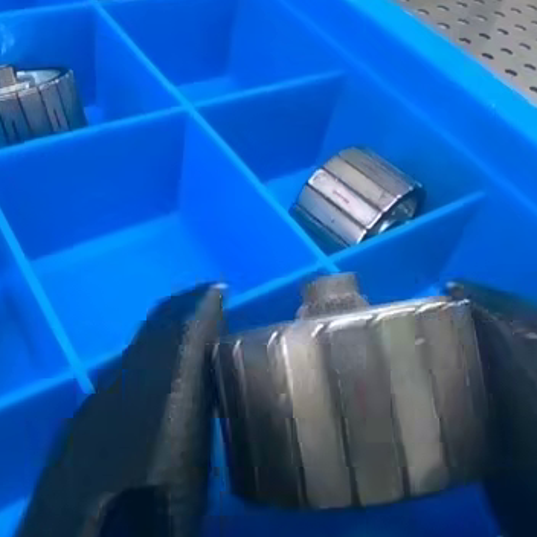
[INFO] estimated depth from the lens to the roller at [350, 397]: 7.7 cm
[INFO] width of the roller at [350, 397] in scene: 3.7 cm
